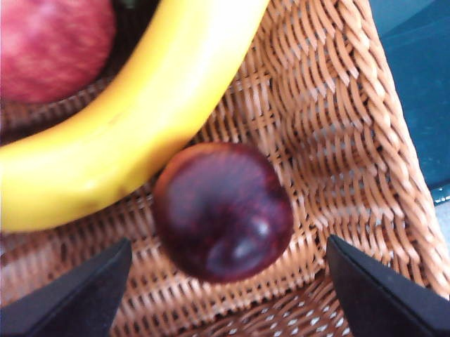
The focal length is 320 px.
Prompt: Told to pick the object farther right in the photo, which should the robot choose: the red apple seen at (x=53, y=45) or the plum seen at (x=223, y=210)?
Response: the plum

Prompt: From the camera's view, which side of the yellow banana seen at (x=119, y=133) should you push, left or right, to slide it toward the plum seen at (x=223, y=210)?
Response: left

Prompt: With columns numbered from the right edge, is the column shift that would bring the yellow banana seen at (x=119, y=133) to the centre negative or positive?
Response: negative

